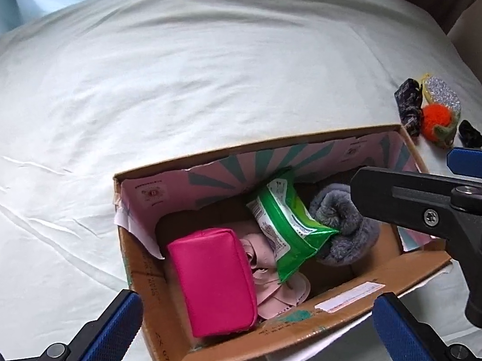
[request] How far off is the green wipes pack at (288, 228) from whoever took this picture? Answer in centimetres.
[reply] Somewhere near 24.9 cm.
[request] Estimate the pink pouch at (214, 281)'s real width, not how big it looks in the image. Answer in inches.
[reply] Looks like 2.7 in.
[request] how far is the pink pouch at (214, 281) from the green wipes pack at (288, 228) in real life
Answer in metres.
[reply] Somewhere around 0.082 m.
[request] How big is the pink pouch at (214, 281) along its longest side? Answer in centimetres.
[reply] 9.9 cm.
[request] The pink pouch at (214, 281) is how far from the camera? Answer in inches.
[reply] 9.3 in from the camera.
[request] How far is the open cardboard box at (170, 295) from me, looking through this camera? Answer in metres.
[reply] 0.258 m.
